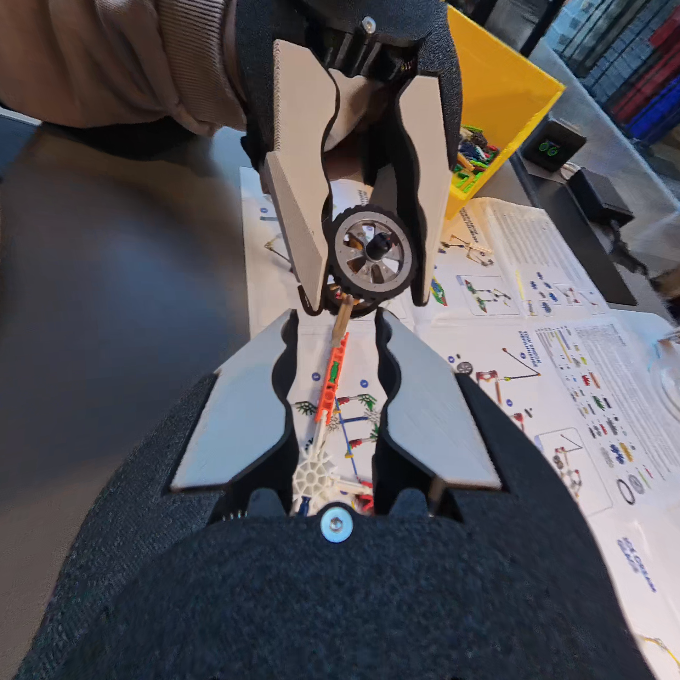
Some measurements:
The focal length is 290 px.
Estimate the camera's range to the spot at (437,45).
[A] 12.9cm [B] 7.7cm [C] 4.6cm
A
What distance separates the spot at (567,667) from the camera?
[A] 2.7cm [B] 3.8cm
B
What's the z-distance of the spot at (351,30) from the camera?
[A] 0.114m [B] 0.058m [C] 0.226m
A
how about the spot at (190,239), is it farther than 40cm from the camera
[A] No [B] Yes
A
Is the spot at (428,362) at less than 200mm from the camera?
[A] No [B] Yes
B
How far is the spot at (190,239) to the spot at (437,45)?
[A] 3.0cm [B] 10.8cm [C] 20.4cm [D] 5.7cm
C
